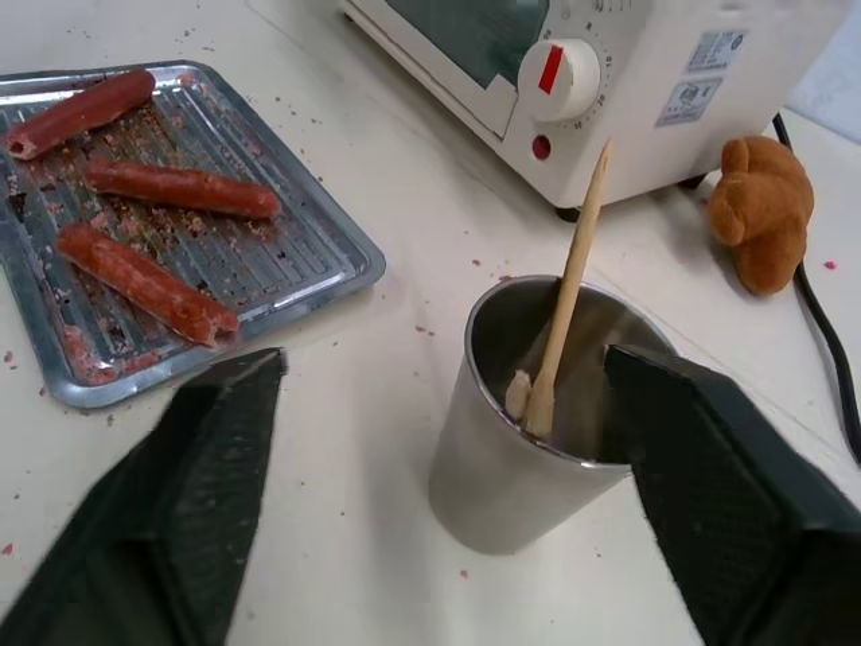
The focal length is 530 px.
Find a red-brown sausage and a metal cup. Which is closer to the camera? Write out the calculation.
Red-brown sausage: at (90, 108), depth ≈ 28.1 cm
Metal cup: at (503, 485), depth ≈ 15.7 cm
Comparison: 15.7 < 28.1
Closer to the camera: metal cup
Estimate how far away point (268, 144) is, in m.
0.31
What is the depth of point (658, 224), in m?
0.37
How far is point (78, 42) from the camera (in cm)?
34.9
